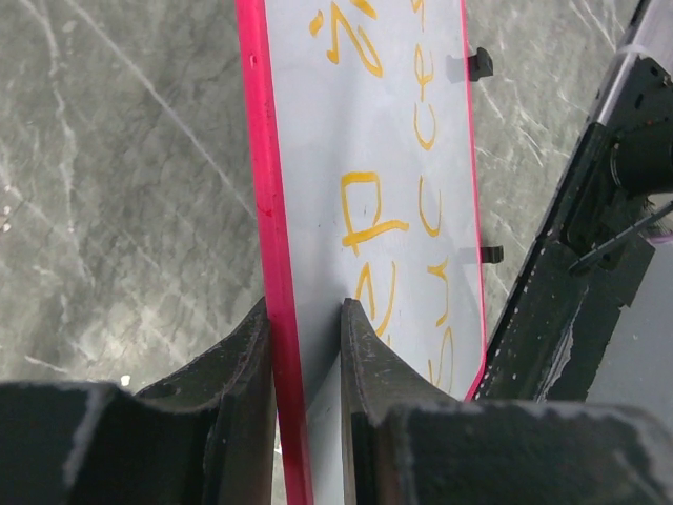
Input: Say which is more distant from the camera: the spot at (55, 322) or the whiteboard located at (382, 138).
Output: The spot at (55, 322).
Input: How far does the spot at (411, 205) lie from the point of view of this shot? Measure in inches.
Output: ~8.3 in.
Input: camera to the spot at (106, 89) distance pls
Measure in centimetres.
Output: ~29.1 cm.
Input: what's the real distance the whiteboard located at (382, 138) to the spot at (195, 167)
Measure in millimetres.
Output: ~173 mm.
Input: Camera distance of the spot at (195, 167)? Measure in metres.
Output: ~0.311 m.
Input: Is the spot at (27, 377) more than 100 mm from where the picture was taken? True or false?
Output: True.
